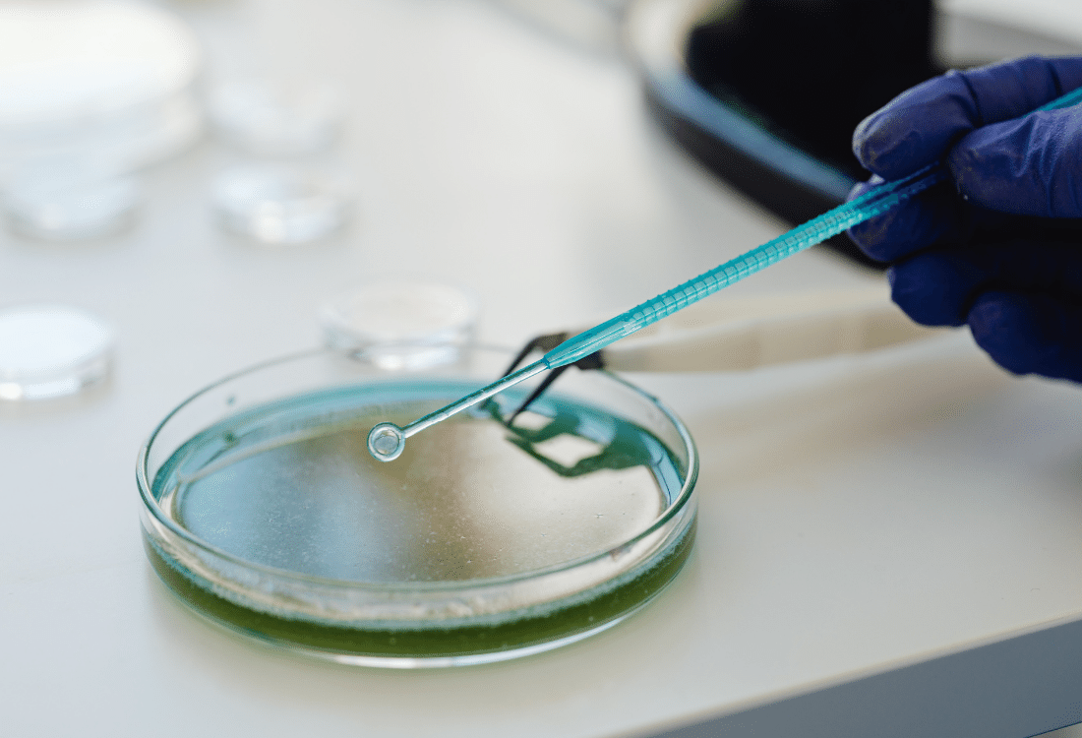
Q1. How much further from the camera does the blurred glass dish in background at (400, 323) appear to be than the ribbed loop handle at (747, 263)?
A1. About 8.1 cm

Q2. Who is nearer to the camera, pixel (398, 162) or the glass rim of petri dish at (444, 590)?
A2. The glass rim of petri dish at (444, 590)

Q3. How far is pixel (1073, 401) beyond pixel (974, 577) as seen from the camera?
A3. About 5.4 cm

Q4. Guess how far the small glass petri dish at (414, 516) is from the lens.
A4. About 26.9 cm

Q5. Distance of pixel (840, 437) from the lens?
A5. About 31.5 cm

